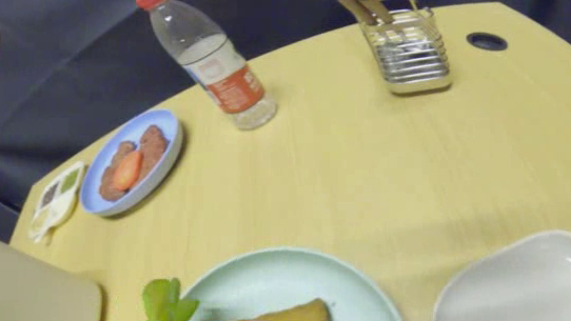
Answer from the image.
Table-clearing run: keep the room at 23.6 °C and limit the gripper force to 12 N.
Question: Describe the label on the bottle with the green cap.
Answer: The bottle's cap is red, not green, and its label is red and white.

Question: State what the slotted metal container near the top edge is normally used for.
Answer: Holding utensils

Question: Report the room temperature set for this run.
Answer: 23.6 °C

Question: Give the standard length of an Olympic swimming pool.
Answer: 50 metres

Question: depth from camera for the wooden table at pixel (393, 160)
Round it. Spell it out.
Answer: thirty-one centimetres

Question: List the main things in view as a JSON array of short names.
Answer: ["plastic bottle", "blue plate with food", "metal utensil holder", "pale green plate", "white dish", "small sectioned dish", "green leaves", "table"]

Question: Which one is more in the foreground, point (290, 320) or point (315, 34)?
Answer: point (290, 320)

